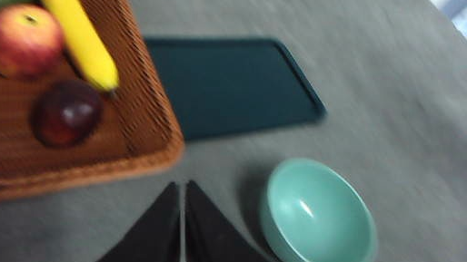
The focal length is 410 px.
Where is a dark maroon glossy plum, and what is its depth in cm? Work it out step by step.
Location: (65, 112)
Endpoints: (39, 140), (91, 88)
Apparent span = √((91 − 39)² + (140 − 88)²) = 74 px
Real span ≈ 6.5 cm
Distance from the camera = focal length × real span ÷ apparent span = 410 × 6.5 ÷ 74 = 36.0 cm
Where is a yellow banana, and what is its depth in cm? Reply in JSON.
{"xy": [90, 55], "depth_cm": 43.1}
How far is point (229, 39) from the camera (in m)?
0.620
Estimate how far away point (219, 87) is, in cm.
54.8
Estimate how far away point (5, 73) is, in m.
0.408
